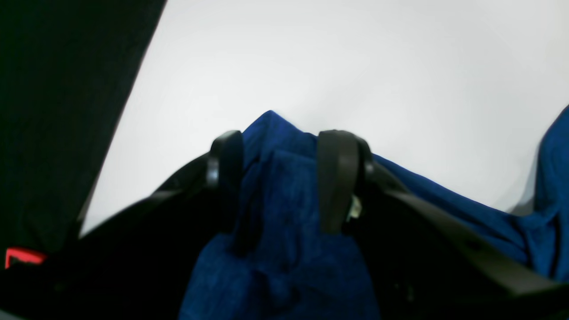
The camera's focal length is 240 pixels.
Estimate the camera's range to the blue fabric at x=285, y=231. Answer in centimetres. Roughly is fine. 16 cm
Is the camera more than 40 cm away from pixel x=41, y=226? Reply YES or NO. NO
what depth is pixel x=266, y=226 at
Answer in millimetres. 165 mm
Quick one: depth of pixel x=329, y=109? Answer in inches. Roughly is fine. 7 in
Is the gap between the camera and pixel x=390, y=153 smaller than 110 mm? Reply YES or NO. NO
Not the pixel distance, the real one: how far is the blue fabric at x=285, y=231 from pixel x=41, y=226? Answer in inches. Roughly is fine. 6 in
